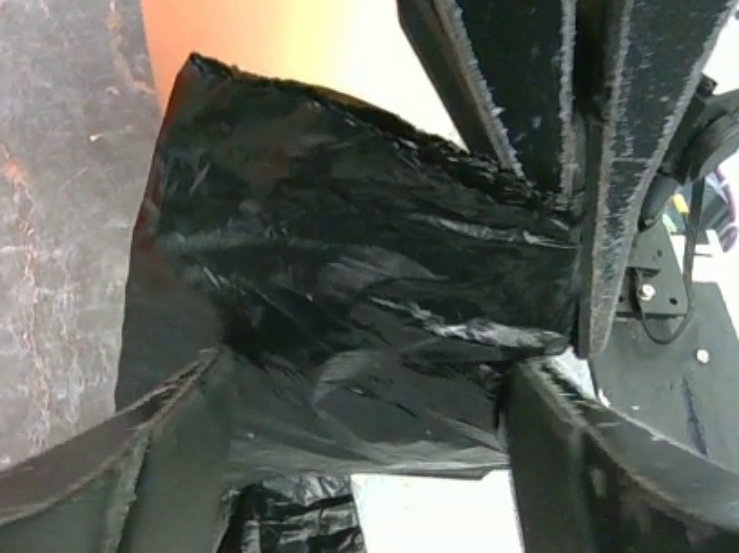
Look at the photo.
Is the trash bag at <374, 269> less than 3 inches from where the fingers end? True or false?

true

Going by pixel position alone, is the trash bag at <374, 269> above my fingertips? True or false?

true

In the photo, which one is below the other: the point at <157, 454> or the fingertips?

the point at <157, 454>

